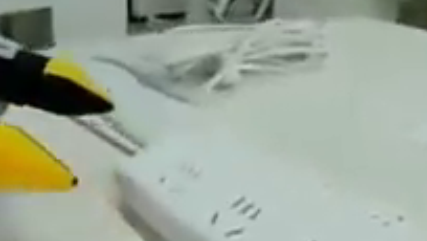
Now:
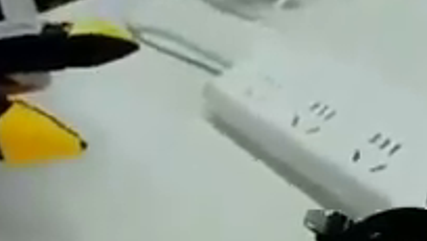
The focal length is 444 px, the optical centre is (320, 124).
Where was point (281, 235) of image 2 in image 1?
out of view
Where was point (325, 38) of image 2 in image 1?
[256, 127]
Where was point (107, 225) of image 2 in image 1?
out of view
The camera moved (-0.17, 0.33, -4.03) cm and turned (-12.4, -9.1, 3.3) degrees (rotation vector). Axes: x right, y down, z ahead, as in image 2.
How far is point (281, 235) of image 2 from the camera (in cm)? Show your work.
Same point in image 1: out of view, so can't triangulate
Depth ≈ 21.4 cm
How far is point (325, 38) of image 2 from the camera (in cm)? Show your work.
Same point in image 1: (256, 127)
Lens distortion: small
With the camera's turn undone = (256, 127) rotated by (12.4, 9.1, -3.3) degrees = (324, 32)
Disparity in y = 32 − 38 = -6 px, too small to triangulate
Depth ≈ 40.5 cm
